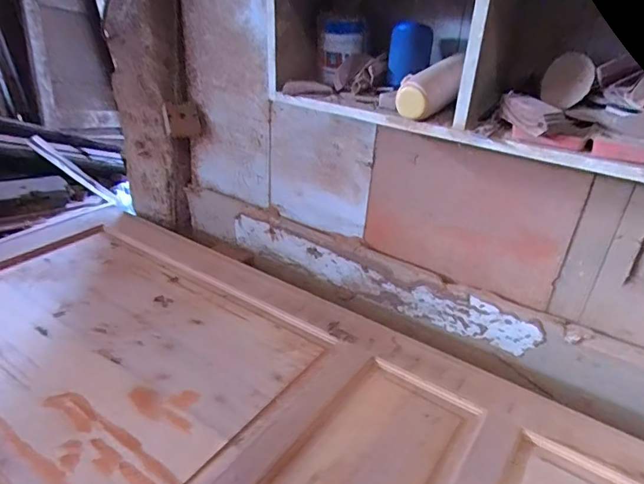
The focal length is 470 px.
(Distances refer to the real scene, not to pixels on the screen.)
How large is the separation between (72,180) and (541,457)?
2165mm

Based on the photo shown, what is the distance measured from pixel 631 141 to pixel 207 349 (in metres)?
0.852

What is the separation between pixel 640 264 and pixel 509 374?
1.255 ft

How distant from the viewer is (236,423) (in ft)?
2.784

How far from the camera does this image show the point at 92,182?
2.191 m

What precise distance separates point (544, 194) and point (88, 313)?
104.8 cm

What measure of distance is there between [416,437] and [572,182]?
55.9 cm

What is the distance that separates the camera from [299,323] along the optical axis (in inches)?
42.29

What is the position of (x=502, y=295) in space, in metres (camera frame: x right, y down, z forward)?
(0.408, 0.121, 1.064)

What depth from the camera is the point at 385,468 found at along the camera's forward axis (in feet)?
2.513

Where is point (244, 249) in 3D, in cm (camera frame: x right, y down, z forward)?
(-25.2, 2.6, 152.8)

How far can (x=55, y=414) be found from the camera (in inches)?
33.02

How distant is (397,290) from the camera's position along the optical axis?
1.207 m

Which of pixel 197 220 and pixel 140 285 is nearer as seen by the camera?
pixel 140 285

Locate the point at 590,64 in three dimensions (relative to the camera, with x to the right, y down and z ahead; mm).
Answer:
(422, -278, 739)

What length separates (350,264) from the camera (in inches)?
50.72

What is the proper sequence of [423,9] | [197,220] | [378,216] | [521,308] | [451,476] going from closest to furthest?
[451,476] < [423,9] < [521,308] < [378,216] < [197,220]

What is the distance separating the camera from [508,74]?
818 mm

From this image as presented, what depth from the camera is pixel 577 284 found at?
98.3 centimetres

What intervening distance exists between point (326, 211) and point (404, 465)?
0.707m

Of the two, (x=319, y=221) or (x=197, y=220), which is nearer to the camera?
(x=319, y=221)

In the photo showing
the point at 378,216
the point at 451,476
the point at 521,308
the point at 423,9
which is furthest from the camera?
the point at 378,216
